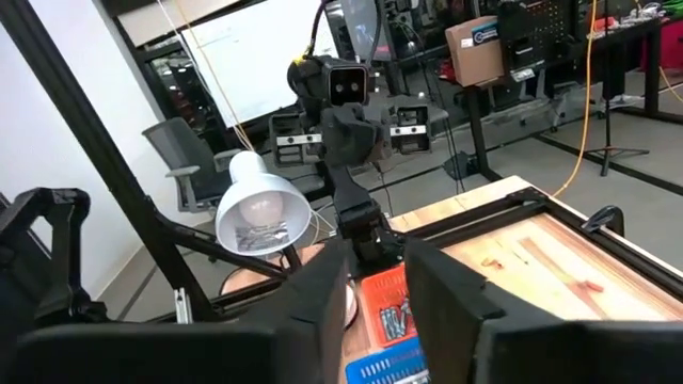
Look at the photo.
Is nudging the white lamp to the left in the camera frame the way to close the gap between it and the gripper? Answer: No
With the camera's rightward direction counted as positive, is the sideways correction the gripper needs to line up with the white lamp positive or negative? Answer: Negative
